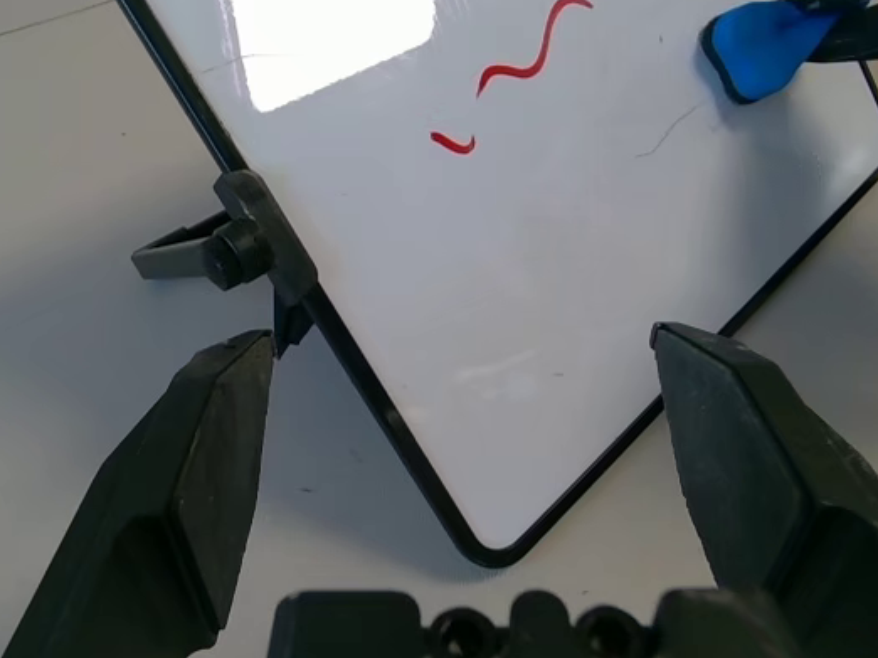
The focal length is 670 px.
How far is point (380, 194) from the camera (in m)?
0.091
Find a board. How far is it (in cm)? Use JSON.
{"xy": [476, 106], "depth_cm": 10.0}
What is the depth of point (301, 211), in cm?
8.5
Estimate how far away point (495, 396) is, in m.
0.097
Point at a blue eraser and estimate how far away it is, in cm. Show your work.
Pixel: (757, 44)
Edges: (716, 69), (828, 13)
Apparent size = √((828 - 716)² + (69 - 13)²) = 125 px
Physical size ≈ 2.3 cm
Distance = focal length × physical size / apparent size = 670 × 2.3 / 125 = 12.3 cm
